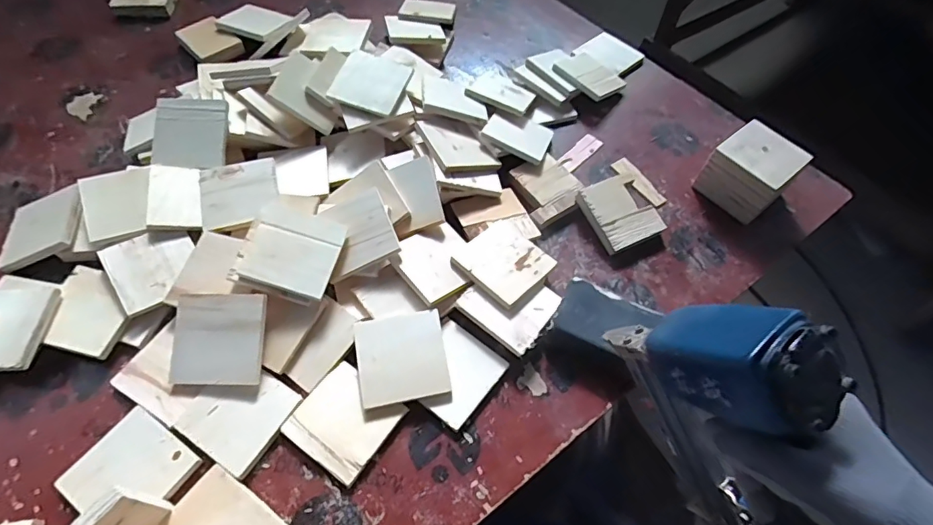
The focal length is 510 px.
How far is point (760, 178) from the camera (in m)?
0.627
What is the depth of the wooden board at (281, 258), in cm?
54.7
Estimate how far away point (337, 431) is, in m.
0.498
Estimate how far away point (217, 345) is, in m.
0.511
